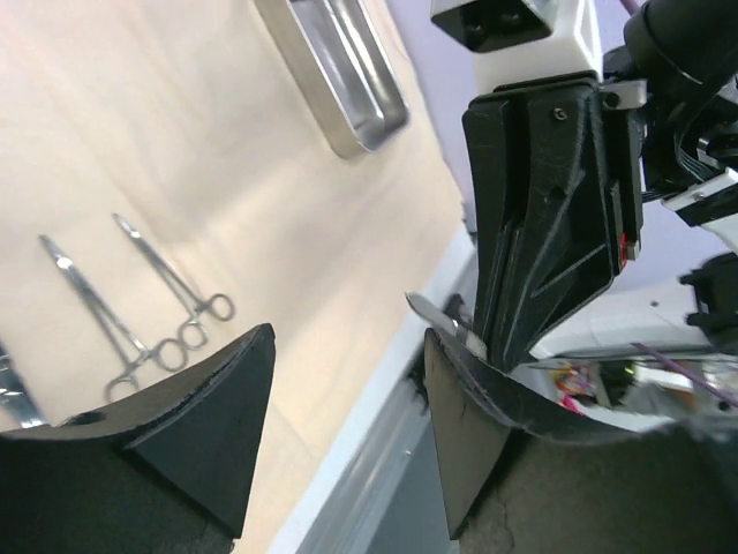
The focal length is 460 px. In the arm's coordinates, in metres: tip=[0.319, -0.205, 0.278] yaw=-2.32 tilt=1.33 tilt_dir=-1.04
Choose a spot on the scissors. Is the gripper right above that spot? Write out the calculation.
Scissors: pixel (219, 305)
Where the gripper would land: (75, 378)
Offset right in the picture ≈ 0.105 m
Offset up in the picture ≈ 0.073 m
Picture right, in the arm's axes = (cos(yaw), sin(yaw)) = (cos(-2.32), sin(-2.32)) = (-0.681, -0.732)
Picture up, in the arm's axes = (-sin(yaw), cos(yaw)) = (0.732, -0.681)
Move = offset right · picture right + offset up · picture up = 0.105 · (-0.681, -0.732) + 0.073 · (0.732, -0.681) = (-0.018, -0.127) m
Goal = tip + move = (0.319, -0.205) + (-0.018, -0.127) = (0.301, -0.332) m
Distance to move = √((-0.018)² + (-0.127)²) = 0.128 m
Lined up (within 0.02 m)? 0.128 ≥ 0.02, so no
